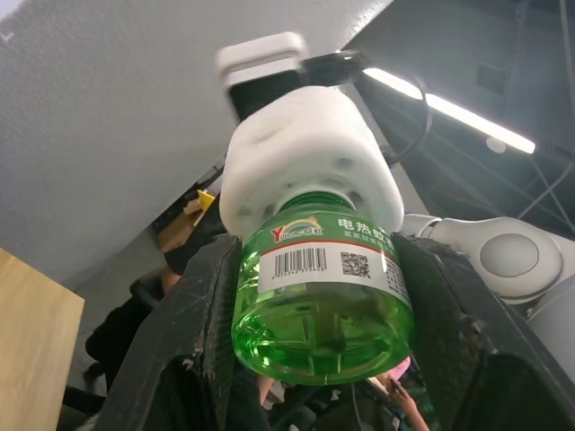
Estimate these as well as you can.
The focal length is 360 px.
### For a two-finger grasp, how wide is the green liquid bottle? Roughly is fine.
The real width of the green liquid bottle is roughly 4 cm.

### How far back from the lens is the green liquid bottle? Roughly is fine.
The green liquid bottle is at a depth of 7 cm.

